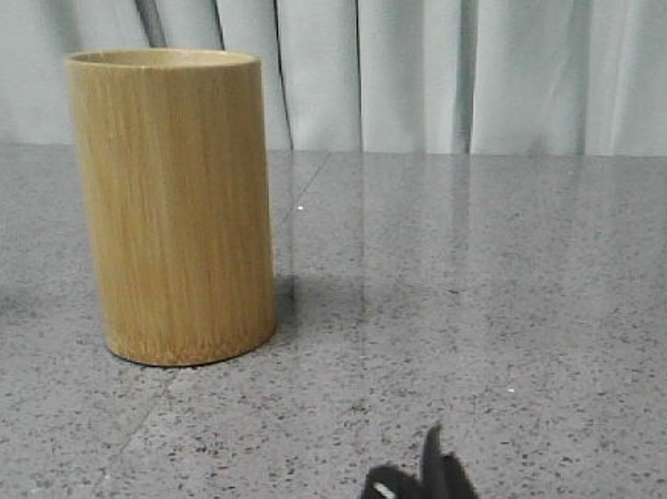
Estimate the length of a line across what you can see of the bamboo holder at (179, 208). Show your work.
Real size ≈ 7.9 cm
Edges: (86, 215), (270, 194)
Size in the image = √((270 − 86)² + (215 − 194)²) = 185 px
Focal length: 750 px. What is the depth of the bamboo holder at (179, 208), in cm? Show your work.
Distance from the camera = focal length × real size ÷ size in the image = 750 × 7.9 ÷ 185 = 32.0 cm
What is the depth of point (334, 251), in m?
0.490
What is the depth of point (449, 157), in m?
0.745
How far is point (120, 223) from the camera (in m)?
0.318
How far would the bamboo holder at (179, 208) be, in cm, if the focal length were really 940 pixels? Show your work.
Distance from the camera = focal length × real size ÷ size in the image = 940 × 7.9 ÷ 185 = 40.1 cm
